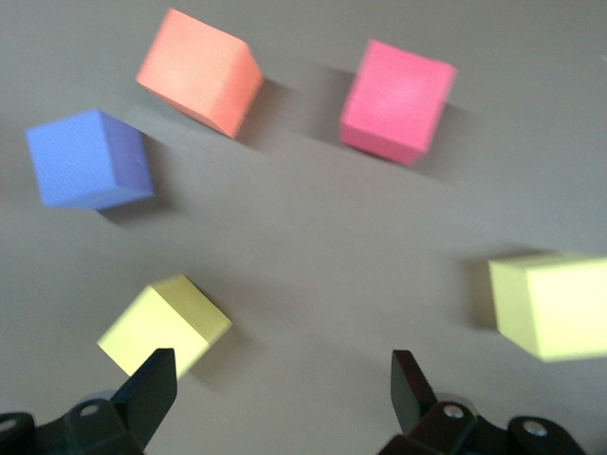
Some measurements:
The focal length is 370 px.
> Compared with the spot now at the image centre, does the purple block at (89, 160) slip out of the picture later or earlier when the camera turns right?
Earlier.
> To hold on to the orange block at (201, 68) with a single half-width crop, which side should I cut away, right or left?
Right.
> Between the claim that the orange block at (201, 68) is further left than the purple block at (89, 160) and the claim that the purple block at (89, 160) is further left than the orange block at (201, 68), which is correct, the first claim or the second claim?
The second claim.
